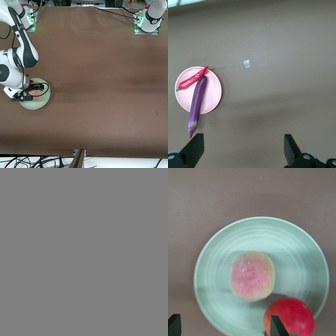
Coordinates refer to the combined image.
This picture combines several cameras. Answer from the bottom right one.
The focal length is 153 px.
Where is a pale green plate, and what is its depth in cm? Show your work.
Position in the image: (295, 254)
Edge pixels: (201, 309), (319, 246)
Apparent size = sqrt((319 - 201)^2 + (309 - 246)^2) = 134 px
Physical size: about 22.6 cm
Depth = focal length * physical size / apparent size = 153 * 22.6 / 134 = 25.8 cm
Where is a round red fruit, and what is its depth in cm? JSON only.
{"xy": [289, 320], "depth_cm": 21.4}
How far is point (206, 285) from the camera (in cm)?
27.6
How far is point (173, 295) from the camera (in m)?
0.30
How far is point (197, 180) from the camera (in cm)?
25.7
